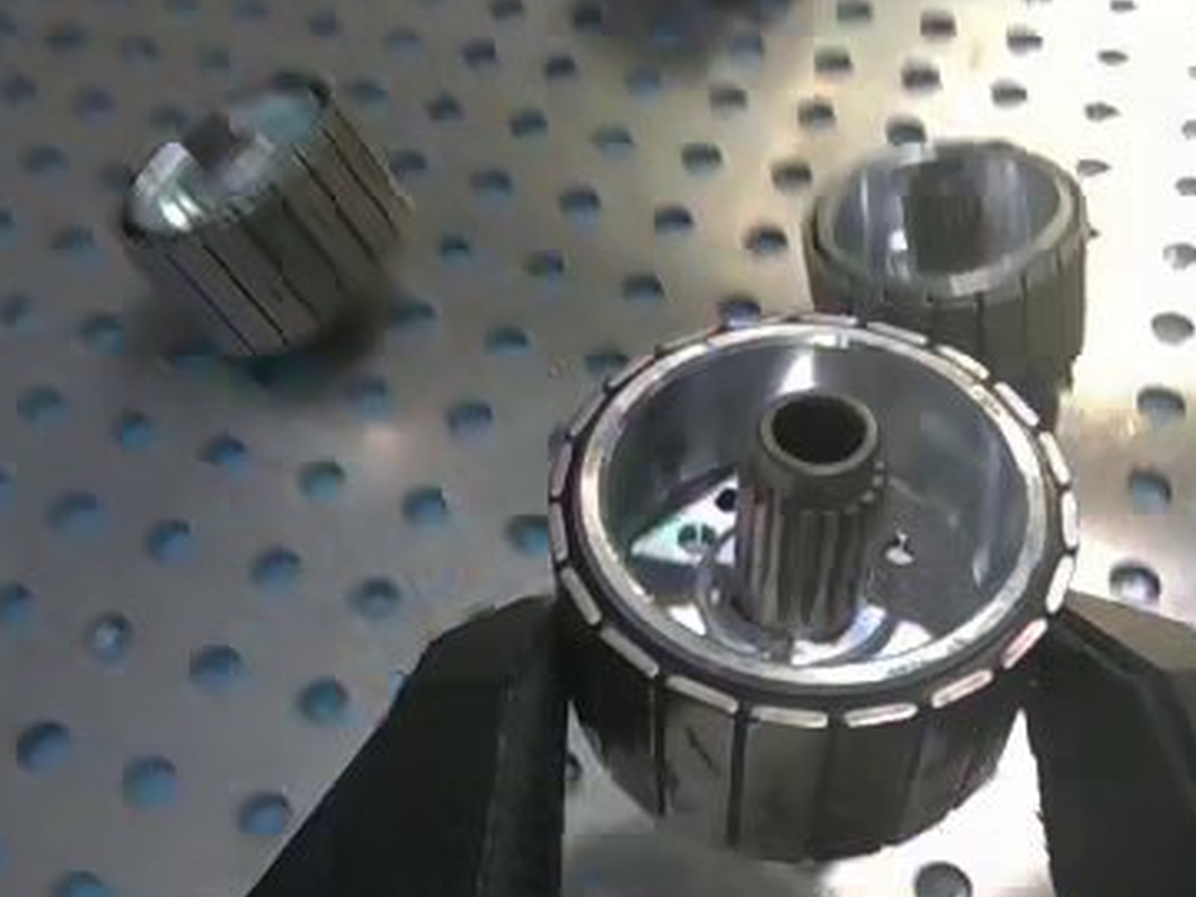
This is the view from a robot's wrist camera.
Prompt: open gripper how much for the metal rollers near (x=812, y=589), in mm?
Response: 36 mm

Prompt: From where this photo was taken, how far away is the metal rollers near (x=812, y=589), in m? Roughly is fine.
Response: 0.10 m

